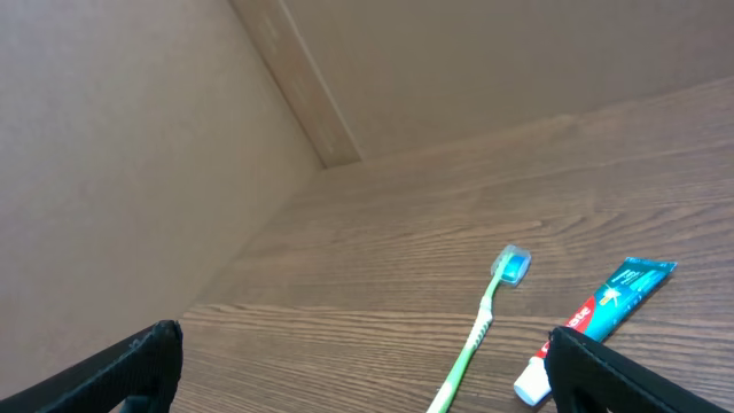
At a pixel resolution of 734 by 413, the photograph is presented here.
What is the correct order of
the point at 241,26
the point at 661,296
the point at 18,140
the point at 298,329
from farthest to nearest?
the point at 241,26
the point at 18,140
the point at 298,329
the point at 661,296

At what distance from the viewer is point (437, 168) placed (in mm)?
569

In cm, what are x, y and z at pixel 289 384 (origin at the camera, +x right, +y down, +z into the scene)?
(-7.1, 15.9, 33.2)

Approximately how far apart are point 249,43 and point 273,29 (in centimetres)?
6.6

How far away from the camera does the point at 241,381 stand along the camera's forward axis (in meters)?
0.363

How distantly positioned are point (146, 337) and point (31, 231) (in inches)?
18.93

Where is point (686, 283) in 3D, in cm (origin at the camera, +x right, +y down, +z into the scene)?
(21.8, 5.2, 25.3)

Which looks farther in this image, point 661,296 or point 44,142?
point 44,142

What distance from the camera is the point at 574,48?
1.573 feet

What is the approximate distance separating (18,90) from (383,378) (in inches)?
20.11

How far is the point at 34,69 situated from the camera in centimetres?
43.6

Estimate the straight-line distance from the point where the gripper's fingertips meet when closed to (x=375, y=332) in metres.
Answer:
0.259

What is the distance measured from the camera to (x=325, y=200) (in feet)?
2.152

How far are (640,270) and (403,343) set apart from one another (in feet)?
0.616

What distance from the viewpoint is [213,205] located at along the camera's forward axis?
602mm

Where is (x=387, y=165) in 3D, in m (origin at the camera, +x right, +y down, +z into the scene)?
(0.033, -0.074, 0.666)

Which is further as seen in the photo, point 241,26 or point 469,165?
point 241,26

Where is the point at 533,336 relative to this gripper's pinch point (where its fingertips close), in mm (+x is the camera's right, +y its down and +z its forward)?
(121, 60, 174)

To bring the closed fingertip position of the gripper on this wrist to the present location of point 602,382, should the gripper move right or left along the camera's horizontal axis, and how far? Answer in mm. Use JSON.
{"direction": "right", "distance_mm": 48}

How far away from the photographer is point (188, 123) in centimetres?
58.0

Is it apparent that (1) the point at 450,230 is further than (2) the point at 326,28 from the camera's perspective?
No

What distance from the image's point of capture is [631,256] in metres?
0.290

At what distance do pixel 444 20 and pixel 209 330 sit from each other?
20.55 inches

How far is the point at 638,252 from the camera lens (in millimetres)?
289

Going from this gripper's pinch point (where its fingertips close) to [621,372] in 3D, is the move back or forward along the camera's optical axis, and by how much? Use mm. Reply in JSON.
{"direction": "back", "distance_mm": 26}

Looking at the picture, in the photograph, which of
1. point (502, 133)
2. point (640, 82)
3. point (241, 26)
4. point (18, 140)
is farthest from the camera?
point (241, 26)

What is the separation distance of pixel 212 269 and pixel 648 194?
0.575m
